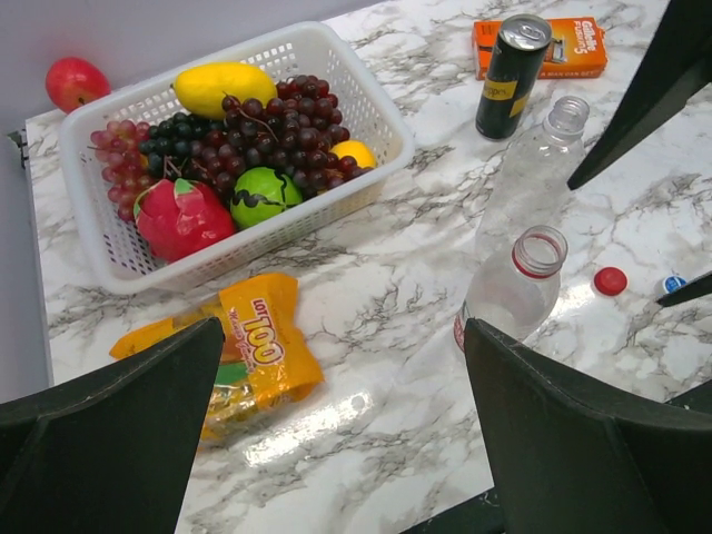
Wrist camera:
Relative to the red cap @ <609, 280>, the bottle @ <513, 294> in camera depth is closer.
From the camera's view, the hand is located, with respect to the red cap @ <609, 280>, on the left.
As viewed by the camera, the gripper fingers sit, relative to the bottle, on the left.
